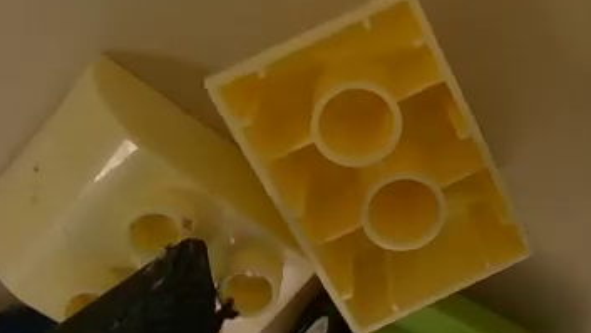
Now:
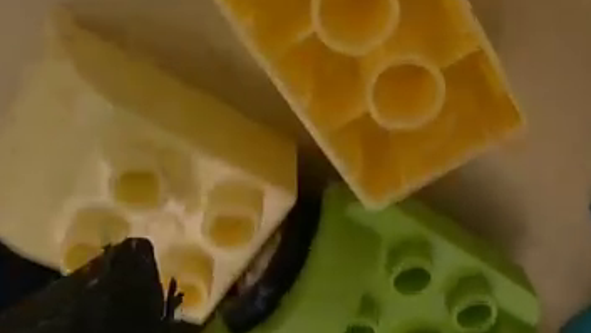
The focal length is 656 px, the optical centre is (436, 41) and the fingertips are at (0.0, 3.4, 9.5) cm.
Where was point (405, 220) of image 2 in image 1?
[449, 321]
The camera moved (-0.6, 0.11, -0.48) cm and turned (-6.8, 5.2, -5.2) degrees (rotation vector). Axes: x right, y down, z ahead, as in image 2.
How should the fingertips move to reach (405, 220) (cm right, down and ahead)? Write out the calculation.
In image 1: (449, 321)
Lens distortion: small
Corrected for the turn = (449, 321) rotated by (6.8, -5.2, 5.2) degrees = (369, 231)
Disparity in x = 369 - 405 = -36 px
Pixels from centre = 369 - 436 = -67 px
Depth = (focal length * move right - pixels from centre * move ahead) / disparity = (656 * (-0.6) - (-67) * (-0.48)) / (-36) = (-393.6 - 32.16) / (-36) = -425.76 / (-36) = 11.8 cm
Right of the camera = (x - centre x) * depth / focal length = (405 - 436) * 11.8 / 656 = -0.6 cm
Down from the camera = (y - centre y) * depth / focal length = (220 - 41) * 11.8 / 656 = 3.2 cm
Offset = (right, down, depth) - fingertips = (-0.6, 3.2, 11.8) - (0.0, 3.4, 9.5) = (-0.6, -0.2, 2.3) cm
Between the fingers? no
